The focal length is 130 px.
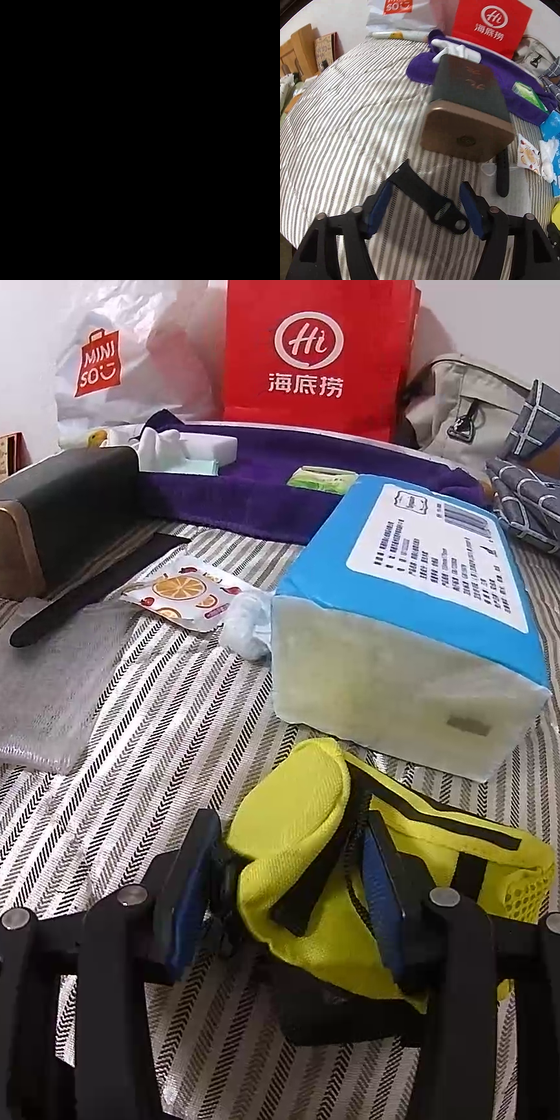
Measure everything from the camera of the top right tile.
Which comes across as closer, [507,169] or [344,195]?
[344,195]

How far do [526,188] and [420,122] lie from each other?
17.4 centimetres

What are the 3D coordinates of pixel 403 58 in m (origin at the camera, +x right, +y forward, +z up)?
(-0.039, 0.252, 0.181)

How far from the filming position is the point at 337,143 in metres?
0.137

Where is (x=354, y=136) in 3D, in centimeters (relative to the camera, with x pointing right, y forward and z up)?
(-7.7, 14.4, 0.5)

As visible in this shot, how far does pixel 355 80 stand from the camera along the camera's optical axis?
20.1cm

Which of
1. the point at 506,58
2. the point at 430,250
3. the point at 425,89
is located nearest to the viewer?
the point at 430,250

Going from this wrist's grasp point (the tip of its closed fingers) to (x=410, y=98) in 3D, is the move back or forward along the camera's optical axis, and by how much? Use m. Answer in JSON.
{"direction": "forward", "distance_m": 0.057}

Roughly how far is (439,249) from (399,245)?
0.038 metres

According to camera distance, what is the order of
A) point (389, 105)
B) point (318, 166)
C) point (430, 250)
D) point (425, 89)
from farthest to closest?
point (425, 89), point (389, 105), point (318, 166), point (430, 250)

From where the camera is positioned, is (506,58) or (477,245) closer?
(477,245)

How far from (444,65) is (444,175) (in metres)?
0.122

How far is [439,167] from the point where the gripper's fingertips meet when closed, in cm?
2.3

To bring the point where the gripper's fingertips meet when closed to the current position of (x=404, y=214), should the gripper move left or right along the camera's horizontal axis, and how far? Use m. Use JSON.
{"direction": "left", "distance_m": 0.021}

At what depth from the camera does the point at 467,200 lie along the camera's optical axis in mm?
91

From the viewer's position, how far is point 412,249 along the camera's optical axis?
91 mm

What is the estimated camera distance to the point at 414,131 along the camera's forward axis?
0.154 metres

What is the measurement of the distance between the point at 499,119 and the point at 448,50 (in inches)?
6.62

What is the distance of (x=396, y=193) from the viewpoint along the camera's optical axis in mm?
118

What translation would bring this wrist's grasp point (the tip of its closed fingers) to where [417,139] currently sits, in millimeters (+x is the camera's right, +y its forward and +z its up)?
(-8, 21, 45)

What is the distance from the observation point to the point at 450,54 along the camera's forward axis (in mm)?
149

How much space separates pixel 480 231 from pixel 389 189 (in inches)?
3.18

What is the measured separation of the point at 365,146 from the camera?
0.456ft

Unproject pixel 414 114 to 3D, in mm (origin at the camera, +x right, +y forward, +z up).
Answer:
(-8, 168, 32)

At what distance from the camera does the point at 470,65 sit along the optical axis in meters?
0.137

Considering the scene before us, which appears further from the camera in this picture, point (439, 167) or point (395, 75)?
point (395, 75)

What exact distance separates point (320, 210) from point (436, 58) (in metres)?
0.269
